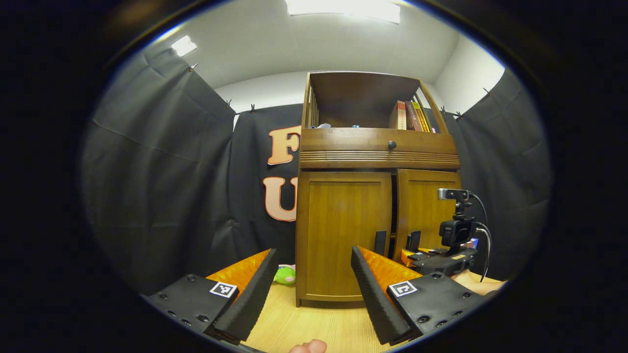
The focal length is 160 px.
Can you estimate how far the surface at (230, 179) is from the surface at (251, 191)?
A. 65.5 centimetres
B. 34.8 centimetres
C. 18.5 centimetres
C

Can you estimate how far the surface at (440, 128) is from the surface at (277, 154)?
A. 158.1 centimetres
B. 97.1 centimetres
B

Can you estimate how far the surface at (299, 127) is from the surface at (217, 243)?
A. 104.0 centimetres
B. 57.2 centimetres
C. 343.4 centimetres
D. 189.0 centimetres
A

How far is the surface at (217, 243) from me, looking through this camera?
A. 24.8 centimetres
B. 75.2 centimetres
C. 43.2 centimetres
B

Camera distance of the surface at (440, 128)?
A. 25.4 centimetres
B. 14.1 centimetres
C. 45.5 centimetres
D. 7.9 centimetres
C

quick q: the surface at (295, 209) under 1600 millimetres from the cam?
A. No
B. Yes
B

